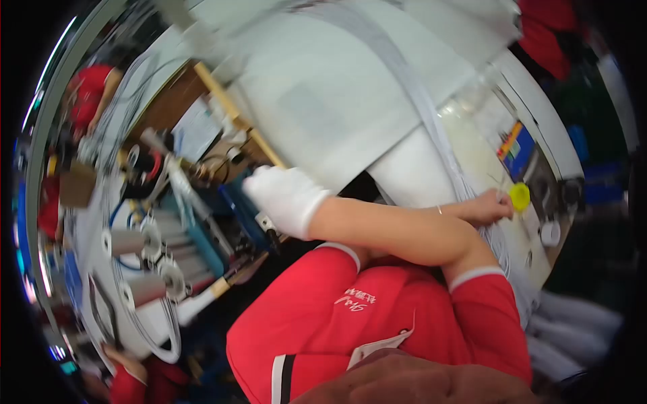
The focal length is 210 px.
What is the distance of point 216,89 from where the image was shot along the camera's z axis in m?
0.40

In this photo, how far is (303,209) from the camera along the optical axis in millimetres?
248

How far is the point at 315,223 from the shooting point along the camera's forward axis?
24.9 cm

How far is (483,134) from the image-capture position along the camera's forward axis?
396mm

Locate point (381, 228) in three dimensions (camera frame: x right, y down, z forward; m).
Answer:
(0.065, 0.038, 0.249)

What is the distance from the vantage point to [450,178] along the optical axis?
0.39 meters

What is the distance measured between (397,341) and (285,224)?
7.63 inches

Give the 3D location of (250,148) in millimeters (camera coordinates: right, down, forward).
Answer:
(-161, -103, 399)

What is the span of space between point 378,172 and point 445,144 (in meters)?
0.16

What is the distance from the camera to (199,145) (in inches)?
15.31

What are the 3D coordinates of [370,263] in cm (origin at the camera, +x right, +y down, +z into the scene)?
(7.5, 11.7, 35.6)

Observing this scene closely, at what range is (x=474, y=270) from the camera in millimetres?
206

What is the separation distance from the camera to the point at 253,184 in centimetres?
26.2

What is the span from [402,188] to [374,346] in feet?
1.02

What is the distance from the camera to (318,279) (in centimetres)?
26.5
